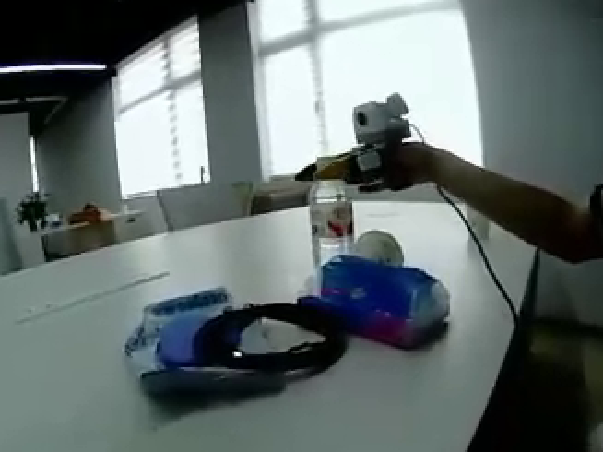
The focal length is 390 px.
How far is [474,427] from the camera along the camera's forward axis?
19.7cm

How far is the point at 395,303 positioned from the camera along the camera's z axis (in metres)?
0.339

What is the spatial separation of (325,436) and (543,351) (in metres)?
2.211

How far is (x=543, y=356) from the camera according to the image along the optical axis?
5.857ft

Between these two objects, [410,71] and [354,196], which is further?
[354,196]

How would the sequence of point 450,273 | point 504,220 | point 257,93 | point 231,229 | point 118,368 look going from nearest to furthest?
point 118,368, point 504,220, point 450,273, point 231,229, point 257,93

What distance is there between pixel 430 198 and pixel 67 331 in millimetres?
2318

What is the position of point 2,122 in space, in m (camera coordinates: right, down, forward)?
(-4.574, -1.848, 4.644)

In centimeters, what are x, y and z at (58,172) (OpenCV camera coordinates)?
(-407.9, -106.3, 567.9)

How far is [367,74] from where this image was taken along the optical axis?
259.8cm

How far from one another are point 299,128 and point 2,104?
4.502 m

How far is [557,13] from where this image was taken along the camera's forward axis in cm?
172.1

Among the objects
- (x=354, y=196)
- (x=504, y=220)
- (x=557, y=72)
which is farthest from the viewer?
(x=354, y=196)

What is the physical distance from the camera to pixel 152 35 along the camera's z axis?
388.2 cm

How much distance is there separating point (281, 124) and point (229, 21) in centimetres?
116.6

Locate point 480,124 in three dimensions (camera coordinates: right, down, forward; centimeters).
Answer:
(108.4, -65.2, 216.2)

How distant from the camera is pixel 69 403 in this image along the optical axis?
0.245 meters

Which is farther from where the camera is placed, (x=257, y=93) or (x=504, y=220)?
(x=257, y=93)

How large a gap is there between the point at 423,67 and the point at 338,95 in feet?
2.203

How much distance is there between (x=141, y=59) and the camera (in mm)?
4145

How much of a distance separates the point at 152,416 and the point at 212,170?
344.0 centimetres

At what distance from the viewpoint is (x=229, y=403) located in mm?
250

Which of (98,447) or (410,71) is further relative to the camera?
(410,71)
